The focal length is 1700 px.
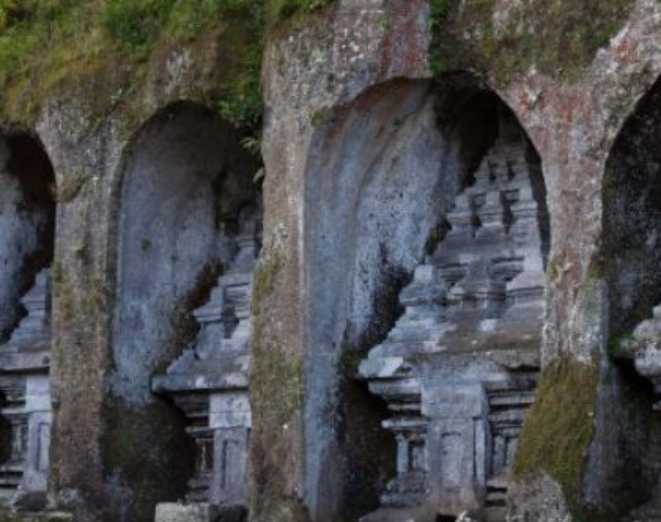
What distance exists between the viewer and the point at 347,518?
11.6m

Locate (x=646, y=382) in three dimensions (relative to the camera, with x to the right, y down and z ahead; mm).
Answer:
(1899, 733, 10143)

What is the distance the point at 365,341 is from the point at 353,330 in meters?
0.12

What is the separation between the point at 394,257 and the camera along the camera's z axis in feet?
39.8

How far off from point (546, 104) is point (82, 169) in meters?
4.58

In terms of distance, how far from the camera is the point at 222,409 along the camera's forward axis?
13.1m

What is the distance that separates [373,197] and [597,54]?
2418 mm

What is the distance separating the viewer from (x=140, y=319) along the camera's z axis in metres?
13.6

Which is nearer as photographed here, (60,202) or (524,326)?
(524,326)

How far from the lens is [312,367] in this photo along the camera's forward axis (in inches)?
454

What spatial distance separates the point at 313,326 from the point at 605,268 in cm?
239

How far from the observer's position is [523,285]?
37.6ft

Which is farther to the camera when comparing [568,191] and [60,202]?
[60,202]

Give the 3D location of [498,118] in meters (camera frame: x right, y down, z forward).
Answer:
(1.20, -1.02, 12.22)

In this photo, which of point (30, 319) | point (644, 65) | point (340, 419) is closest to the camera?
point (644, 65)

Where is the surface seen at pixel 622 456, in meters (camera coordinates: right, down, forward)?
(1.73, 1.16, 9.98)

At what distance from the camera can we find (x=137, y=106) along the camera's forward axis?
13.2 meters

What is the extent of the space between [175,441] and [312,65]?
3630 millimetres

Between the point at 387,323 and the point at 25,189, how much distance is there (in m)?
4.80

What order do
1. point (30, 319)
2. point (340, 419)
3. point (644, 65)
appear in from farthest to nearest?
point (30, 319), point (340, 419), point (644, 65)

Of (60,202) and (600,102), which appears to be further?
(60,202)

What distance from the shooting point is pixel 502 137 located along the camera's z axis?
39.8 ft

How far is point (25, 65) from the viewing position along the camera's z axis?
14.5 m
